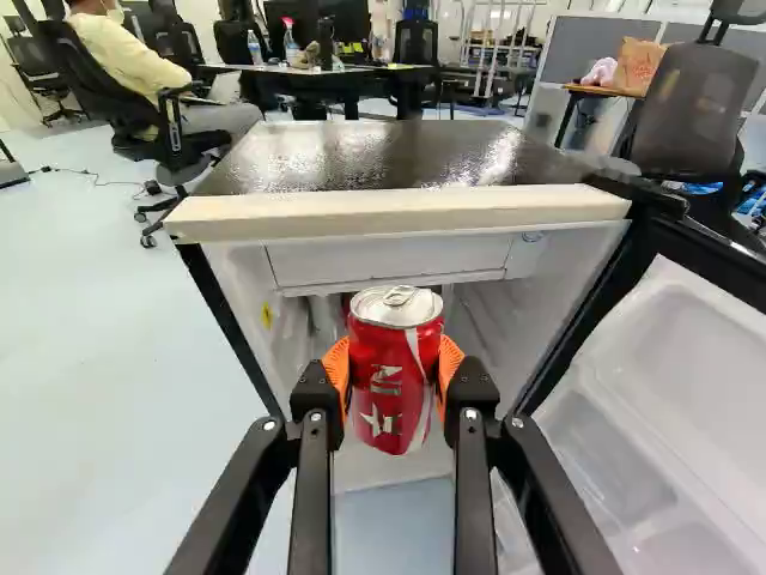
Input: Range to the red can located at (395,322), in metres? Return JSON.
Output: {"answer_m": 0.151}
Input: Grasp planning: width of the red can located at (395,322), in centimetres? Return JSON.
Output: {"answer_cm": 4.6}
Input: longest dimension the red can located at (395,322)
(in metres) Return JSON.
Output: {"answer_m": 0.107}
